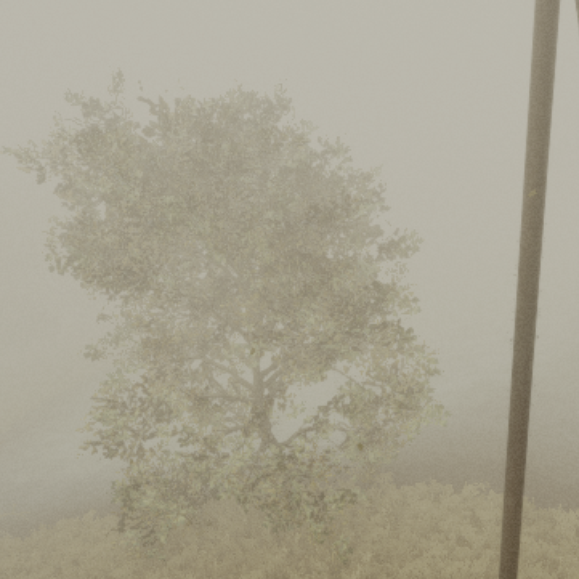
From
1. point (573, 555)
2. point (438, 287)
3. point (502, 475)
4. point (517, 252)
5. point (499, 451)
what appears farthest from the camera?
point (517, 252)

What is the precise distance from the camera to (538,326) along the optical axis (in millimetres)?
28666

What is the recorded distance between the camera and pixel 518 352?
18.8 feet

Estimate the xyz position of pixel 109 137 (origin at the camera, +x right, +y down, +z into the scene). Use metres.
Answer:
(-3.41, -2.94, 10.80)

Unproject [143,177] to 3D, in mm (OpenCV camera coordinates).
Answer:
(-2871, -2243, 11105)

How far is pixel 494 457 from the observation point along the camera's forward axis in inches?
597

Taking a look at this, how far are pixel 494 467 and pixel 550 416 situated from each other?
13.3 ft

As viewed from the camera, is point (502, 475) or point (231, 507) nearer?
point (502, 475)

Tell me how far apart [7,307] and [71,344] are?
39.9 feet

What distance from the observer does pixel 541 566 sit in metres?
10.2

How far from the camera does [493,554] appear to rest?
35.1 feet

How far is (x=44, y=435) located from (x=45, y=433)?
210 millimetres

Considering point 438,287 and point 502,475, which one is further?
point 438,287

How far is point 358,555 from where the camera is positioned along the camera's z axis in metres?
11.5

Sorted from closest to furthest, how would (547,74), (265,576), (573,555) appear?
(547,74) < (573,555) < (265,576)

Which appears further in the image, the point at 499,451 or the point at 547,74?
the point at 499,451

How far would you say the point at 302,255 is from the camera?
1104cm

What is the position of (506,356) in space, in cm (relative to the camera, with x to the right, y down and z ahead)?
(1102, 346, 2455)

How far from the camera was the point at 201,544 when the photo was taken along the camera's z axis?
14243mm

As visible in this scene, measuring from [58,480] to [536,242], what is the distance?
71.2ft

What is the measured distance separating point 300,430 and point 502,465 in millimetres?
6375
